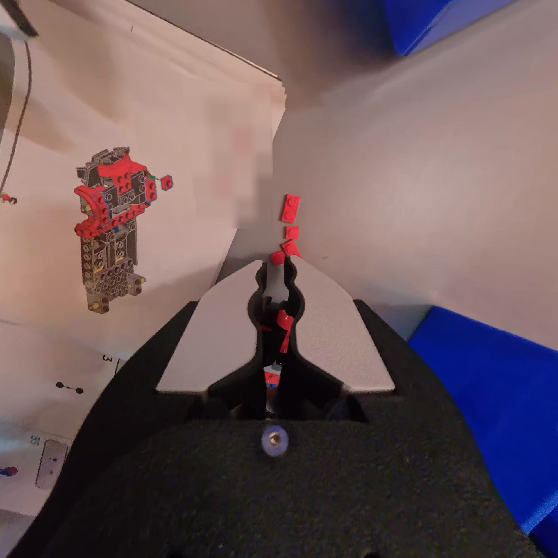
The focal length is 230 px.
Find the distance between the spot at (547, 349) and the grey table located at (423, 181). 105 mm
Find the distance between the spot at (112, 543) and the spot at (238, 308). 62 mm
Find the distance between the spot at (436, 235) and the spot at (338, 75). 113 mm
Find the distance between the spot at (212, 241) and the spot at (37, 115). 109 mm
